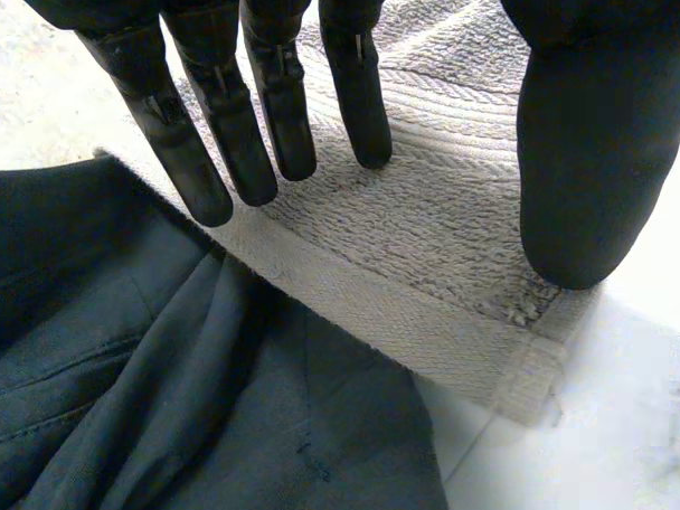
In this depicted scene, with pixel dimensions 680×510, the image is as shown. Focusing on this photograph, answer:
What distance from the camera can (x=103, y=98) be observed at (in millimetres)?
505

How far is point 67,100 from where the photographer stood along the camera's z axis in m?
0.49

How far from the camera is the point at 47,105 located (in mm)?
482

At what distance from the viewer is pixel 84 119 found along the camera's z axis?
0.50 m
